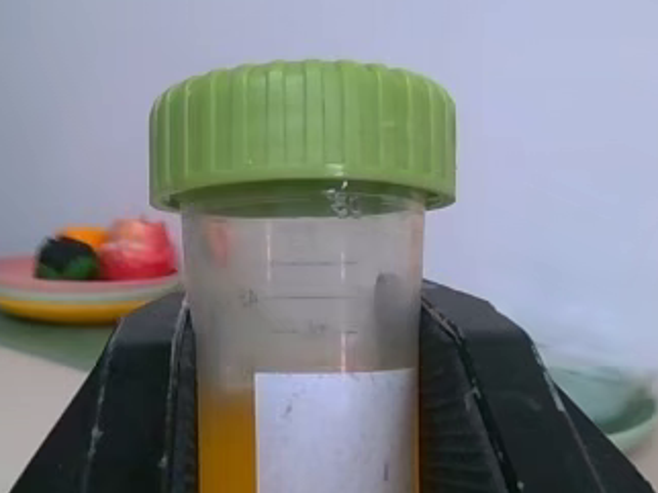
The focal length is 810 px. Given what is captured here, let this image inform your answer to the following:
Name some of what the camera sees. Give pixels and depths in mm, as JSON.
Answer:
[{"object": "yellow tube", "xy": [307, 453], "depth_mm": 82}]

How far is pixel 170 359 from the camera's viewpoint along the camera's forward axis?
78 millimetres

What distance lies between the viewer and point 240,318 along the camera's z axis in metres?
0.084

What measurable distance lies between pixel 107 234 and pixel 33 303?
0.130m

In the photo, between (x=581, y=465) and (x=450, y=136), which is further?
(x=450, y=136)

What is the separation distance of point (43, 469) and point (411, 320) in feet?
0.138

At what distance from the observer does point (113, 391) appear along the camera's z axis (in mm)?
72

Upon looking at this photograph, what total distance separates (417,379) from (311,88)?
3.3cm

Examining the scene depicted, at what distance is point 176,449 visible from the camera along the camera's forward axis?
6.7cm

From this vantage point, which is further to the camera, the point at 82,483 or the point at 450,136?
the point at 450,136

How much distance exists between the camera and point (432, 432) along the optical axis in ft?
0.277

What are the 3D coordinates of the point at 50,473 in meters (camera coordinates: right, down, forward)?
(-0.023, 0.019, 0.063)

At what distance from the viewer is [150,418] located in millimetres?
69

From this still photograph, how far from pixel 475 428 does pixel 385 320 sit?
18mm

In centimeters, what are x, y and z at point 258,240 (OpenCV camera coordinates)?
(-0.7, -0.1, 8.3)

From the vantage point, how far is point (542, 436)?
0.068 meters

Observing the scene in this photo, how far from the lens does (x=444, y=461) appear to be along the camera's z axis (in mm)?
80
